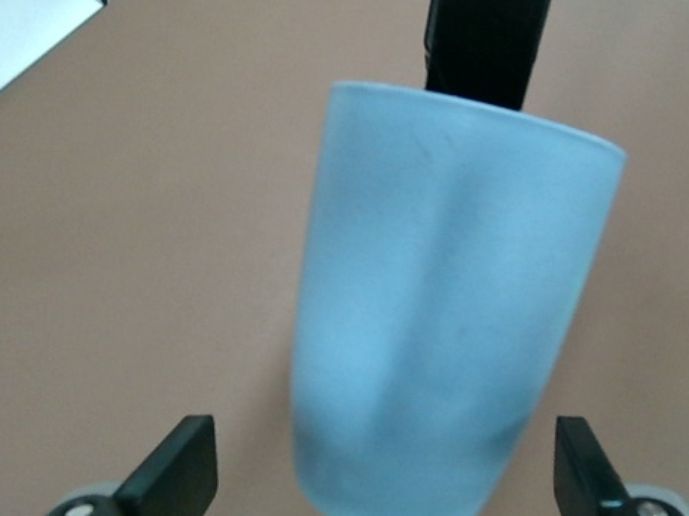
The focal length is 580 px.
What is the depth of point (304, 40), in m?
0.71
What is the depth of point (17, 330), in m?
0.53
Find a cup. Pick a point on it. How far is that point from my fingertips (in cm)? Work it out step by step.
Where the fingertips would meet: at (385, 450), depth ≈ 16.4 cm
Cup: at (462, 210), depth ≈ 14.1 cm
Ahead = object depth - fingertip depth = 14.1 - 16.4 = -2.3 cm
Right of the fingertips ≈ 2.0 cm
Down from the fingertips ≈ -6.8 cm
Total distance = √(ahead² + right² + down²) = √((-2.3)² + 2.0² + (-6.8)²) = 7.5 cm
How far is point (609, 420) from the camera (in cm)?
59.8
